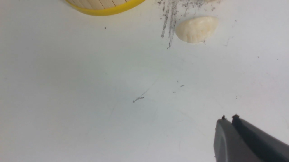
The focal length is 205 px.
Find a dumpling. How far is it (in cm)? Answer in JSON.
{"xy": [196, 29], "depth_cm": 26.4}
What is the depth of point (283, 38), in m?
0.239
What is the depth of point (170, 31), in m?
0.285
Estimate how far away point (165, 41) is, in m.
0.284
